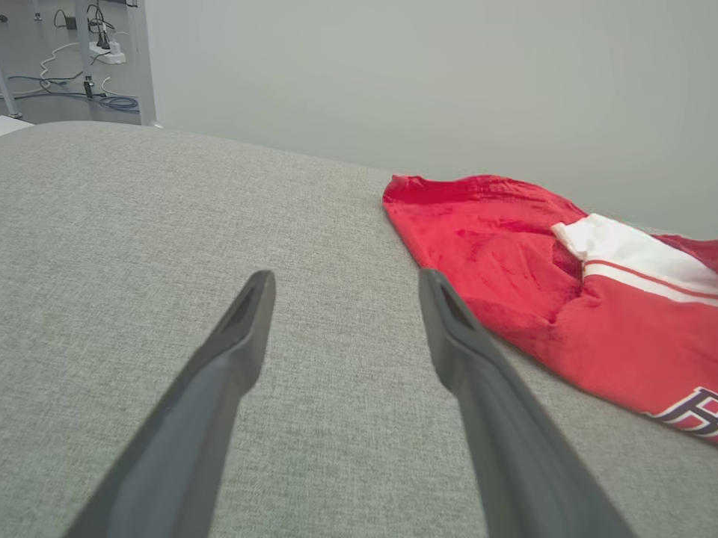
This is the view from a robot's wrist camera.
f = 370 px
- what's the gap in depth from the point at x=704, y=427 to the garment at x=602, y=299
[cm]
- Approximately 4.6cm
- How distant is the garment at x=602, y=299 from the point at x=704, y=427? [cm]
- Approximately 8.8cm
- how far behind the point at x=8, y=430, depth-wise, is the point at x=451, y=211? [cm]
- Approximately 17.8cm
